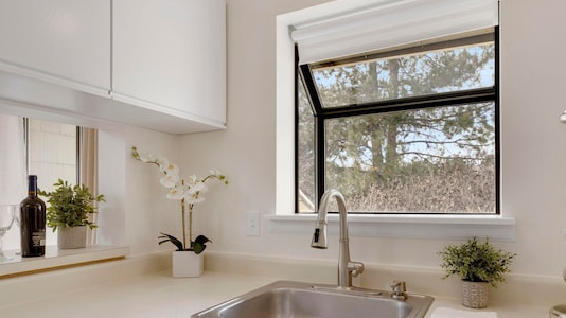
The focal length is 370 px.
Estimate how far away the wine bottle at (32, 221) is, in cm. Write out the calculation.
Edge pixels: (32, 174), (32, 257)
Real size ≈ 30.6 cm
Apparent size = 257 - 174 = 83 px
Distance = focal length · real size / apparent size = 370 · 30.6 / 83 = 136.4 cm
